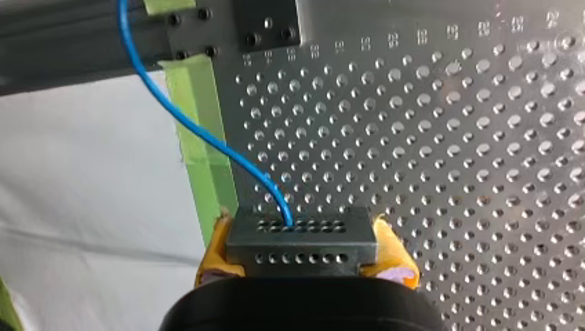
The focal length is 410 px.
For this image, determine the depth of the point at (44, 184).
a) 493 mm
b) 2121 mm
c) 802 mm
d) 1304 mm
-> a
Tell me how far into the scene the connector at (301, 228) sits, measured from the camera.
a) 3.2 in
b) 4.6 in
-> b
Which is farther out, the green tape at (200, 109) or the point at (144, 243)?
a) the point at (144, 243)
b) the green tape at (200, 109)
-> a
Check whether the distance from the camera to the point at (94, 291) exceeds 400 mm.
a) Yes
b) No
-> a
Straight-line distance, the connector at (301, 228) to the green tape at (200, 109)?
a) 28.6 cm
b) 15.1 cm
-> a
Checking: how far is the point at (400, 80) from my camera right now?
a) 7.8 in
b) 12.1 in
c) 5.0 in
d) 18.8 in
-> b
